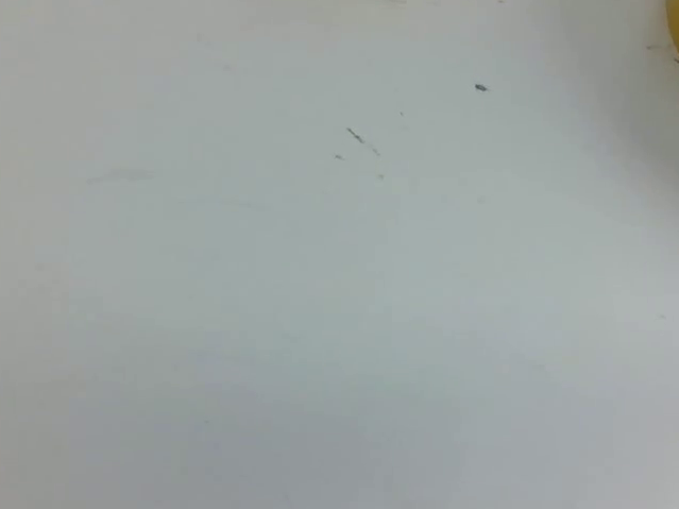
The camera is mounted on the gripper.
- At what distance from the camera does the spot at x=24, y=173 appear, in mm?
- Roughly 260 mm.
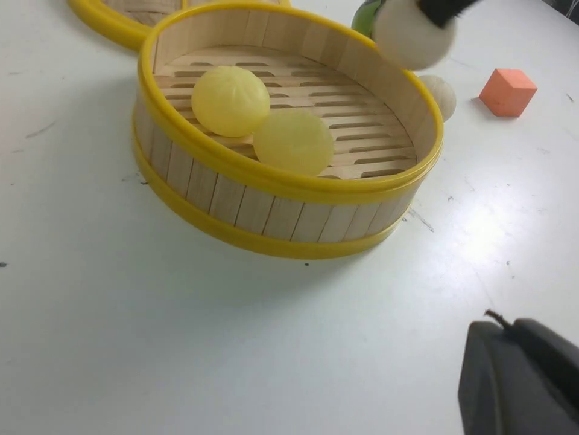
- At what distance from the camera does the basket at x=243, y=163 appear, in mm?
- Roughly 312 mm.
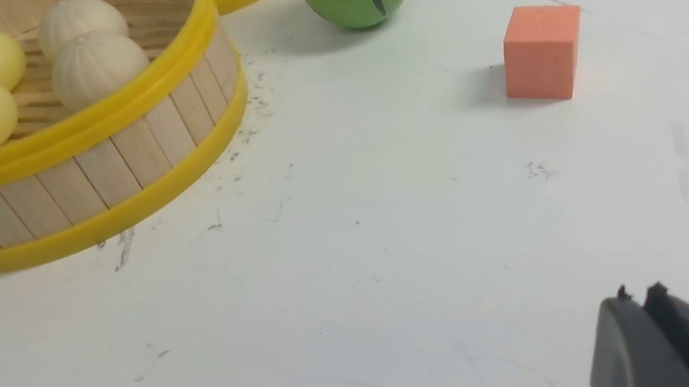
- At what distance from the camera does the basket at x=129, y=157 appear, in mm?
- Roughly 326 mm.
